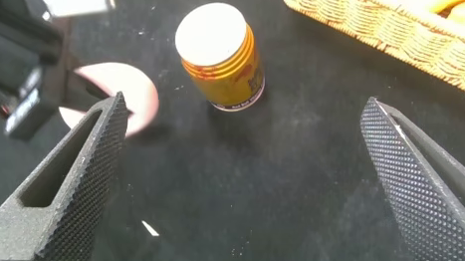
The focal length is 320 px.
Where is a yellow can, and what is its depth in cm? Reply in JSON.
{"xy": [214, 34], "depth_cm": 26.1}
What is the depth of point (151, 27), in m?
0.402
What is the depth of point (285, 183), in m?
0.294
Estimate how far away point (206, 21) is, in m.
0.268
